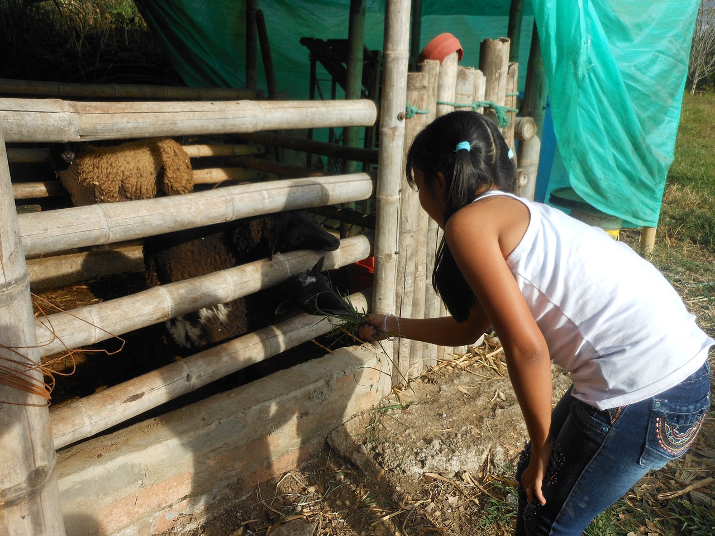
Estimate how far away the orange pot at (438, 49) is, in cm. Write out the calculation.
Edges: (418, 56), (463, 52)
Actual size ≈ 27.7 cm
Size in pixels = √((463 - 418)² + (56 - 52)²) = 45 px
Focal length ≈ 530 px
Distance = focal length × actual size / size in pixels = 530 × 27.7 / 45 = 326.2 cm
